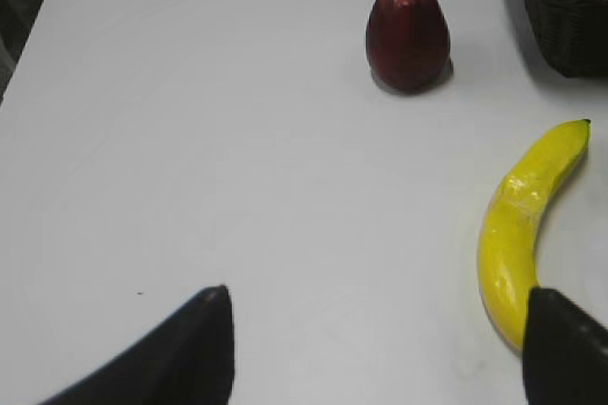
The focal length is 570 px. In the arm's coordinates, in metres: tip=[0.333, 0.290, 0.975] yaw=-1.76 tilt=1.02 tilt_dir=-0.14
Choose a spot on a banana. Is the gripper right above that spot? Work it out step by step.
Banana: pixel (525, 222)
Where the gripper would land: below the image
Offset right in the image ~ 0.080 m
Offset up in the image ~ 0.146 m
Image right, in the arm's axes = (cos(yaw), sin(yaw)) = (cos(-1.76), sin(-1.76)) = (-0.188, -0.982)
Image up, in the arm's axes = (-sin(yaw), cos(yaw)) = (0.982, -0.188)
Move = offset right * image right + offset up * image up = 0.080 * (-0.188, -0.982) + 0.146 * (0.982, -0.188) = (0.128, -0.106) m
Target = tip + move = (0.333, 0.290) + (0.128, -0.106) = (0.461, 0.184) m
Length of the move = sqrt(0.128**2 + (-0.106)**2) = 0.166 m
Lined up (within 0.02 m)? 0.166 >= 0.02, so no
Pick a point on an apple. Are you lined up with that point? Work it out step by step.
Apple: pixel (408, 32)
Where the gripper would land: below the image
Offset right in the image ~ 0.015 m
Offset up in the image ~ 0.304 m
Image right, in the arm's axes = (cos(yaw), sin(yaw)) = (cos(-1.76), sin(-1.76)) = (-0.188, -0.982)
Image up, in the arm's axes = (-sin(yaw), cos(yaw)) = (0.982, -0.188)
Move = offset right * image right + offset up * image up = 0.015 * (-0.188, -0.982) + 0.304 * (0.982, -0.188) = (0.296, -0.072) m
Target = tip + move = (0.333, 0.290) + (0.296, -0.072) = (0.629, 0.218) m
Length of the move = sqrt(0.296**2 + (-0.072)**2) = 0.305 m
Lined up (within 0.02 m)? 0.305 >= 0.02, so no
